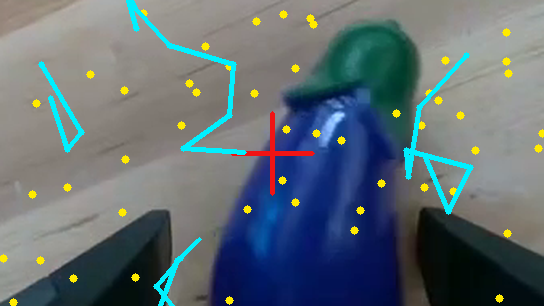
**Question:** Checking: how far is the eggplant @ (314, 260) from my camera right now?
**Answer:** About 8.6 cm

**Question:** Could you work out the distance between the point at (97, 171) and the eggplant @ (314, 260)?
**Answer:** About 6.3 cm

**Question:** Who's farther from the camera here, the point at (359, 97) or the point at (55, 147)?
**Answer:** The point at (55, 147)

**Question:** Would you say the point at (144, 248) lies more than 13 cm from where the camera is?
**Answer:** No

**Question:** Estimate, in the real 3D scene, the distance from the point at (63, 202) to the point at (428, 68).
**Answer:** About 9.1 cm

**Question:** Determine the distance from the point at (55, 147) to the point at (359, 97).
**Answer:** About 7.7 cm

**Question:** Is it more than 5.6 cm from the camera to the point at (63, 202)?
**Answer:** Yes

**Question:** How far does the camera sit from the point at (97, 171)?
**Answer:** About 12.4 cm

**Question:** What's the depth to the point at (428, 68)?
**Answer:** About 11.6 cm

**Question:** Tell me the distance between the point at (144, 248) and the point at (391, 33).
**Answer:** About 5.9 cm

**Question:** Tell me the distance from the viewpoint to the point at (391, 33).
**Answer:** About 9.8 cm

